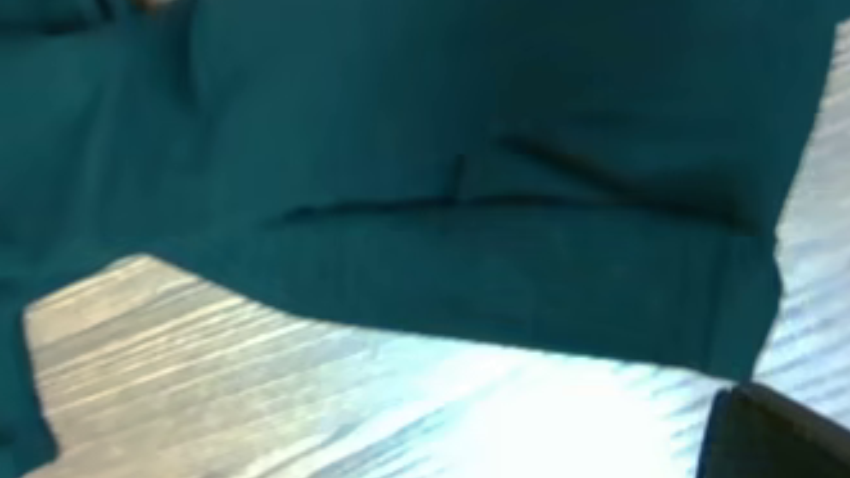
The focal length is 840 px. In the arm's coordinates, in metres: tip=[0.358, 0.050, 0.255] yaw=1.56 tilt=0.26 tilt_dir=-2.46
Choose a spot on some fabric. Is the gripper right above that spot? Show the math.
Fabric: at (450, 132)
Going straight down, the gripper lands at: (423, 68)
Gap right in the image ≈ 0.012 m
Gap up in the image ≈ -0.027 m
Image right, in the arm's axes = (cos(yaw), sin(yaw)) = (cos(1.56), sin(1.56)) = (0.011, 1.000)
Image up, in the arm's axes = (-sin(yaw), cos(yaw)) = (-1.000, 0.011)
Move = gap right × image right + gap up × image up = 0.012 × (0.011, 1.000) + (-0.027) × (-1.000, 0.011) = (0.027, 0.012) m
New position = tip + move = (0.358, 0.050) + (0.027, 0.012) = (0.385, 0.062) m
Distance to move = √(0.027² + 0.012²) = 0.030 m
Lined up (within 0.02 m)? 0.030 ≥ 0.02, so no
